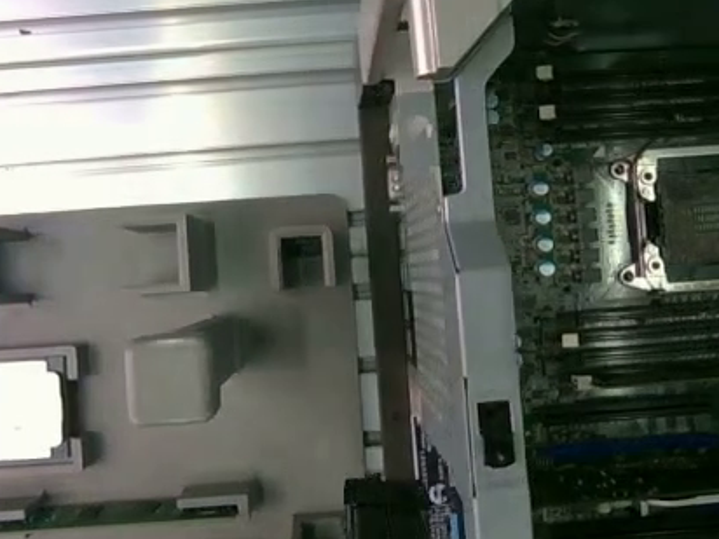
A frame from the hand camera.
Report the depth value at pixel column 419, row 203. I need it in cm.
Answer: Approximately 27.3 cm.
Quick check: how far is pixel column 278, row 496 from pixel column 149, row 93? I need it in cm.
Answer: Approximately 22.7 cm.
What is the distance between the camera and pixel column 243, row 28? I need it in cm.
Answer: Approximately 37.2 cm.
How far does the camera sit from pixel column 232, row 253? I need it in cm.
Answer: Approximately 36.7 cm.
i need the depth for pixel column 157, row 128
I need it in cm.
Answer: Approximately 37.0 cm.
